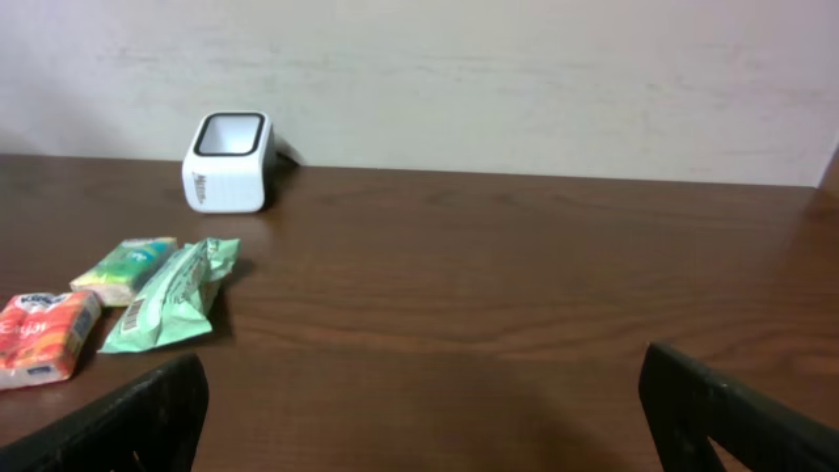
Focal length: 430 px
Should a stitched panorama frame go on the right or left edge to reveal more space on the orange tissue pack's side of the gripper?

left

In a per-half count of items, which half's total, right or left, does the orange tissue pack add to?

left

